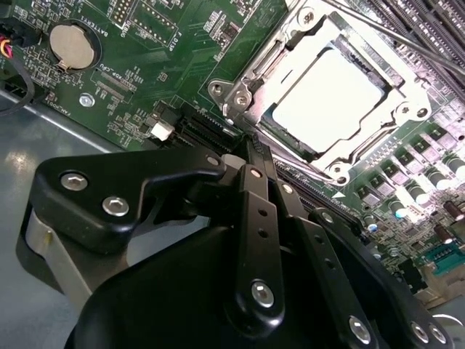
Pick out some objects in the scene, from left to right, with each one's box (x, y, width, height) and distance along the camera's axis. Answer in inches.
silver screw: [60, 173, 28, 18], 3.0 in
silver screw: [79, 93, 16, 15], 6.1 in
silver screw: [102, 196, 27, 21], 2.9 in
silver screw: [212, 84, 11, 12], 5.9 in
silver screw: [251, 281, 23, 27], 2.6 in
silver screw: [349, 316, 22, 29], 2.6 in
cylindrical capacitor: [363, 215, 15, 18], 7.5 in
black PCIe slot: [370, 0, 95, 100], 5.0 in
cylindrical capacitor: [389, 200, 19, 18], 7.3 in
cylindrical capacitor: [408, 185, 21, 20], 7.0 in
silver screw: [411, 321, 18, 22], 3.1 in
cylindrical capacitor: [427, 171, 23, 19], 6.7 in
silver screw: [429, 324, 18, 20], 3.2 in
cylindrical capacitor: [434, 225, 19, 19], 7.8 in
cylindrical capacitor: [443, 201, 22, 20], 7.2 in
cylindrical capacitor: [446, 158, 19, 21], 6.5 in

